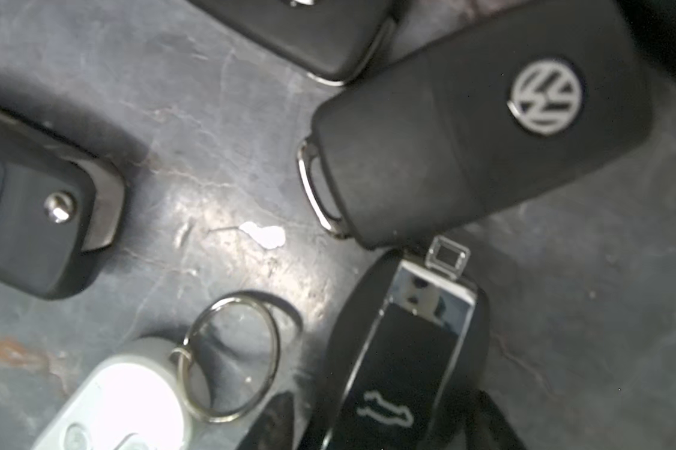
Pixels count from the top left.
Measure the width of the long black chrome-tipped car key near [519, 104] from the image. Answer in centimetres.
About 3.2 cm

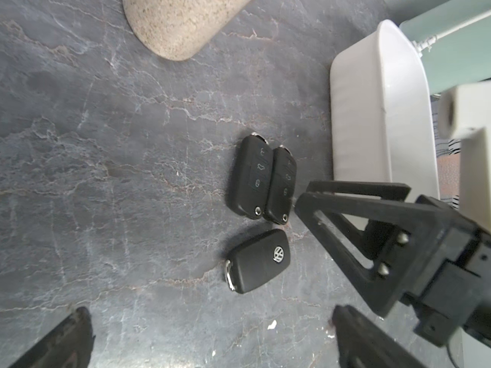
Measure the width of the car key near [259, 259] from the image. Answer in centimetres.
About 3.5 cm

